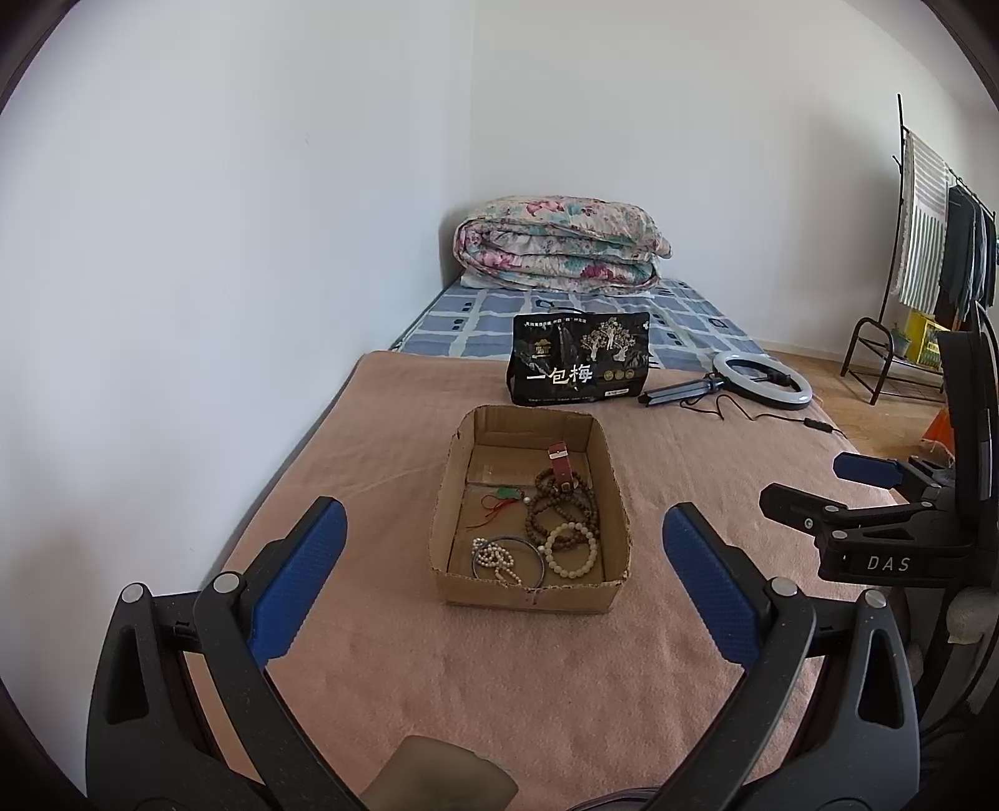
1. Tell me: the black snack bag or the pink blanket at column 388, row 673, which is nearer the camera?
the pink blanket
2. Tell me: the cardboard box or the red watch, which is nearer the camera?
the cardboard box
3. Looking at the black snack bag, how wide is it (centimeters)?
14.9 cm
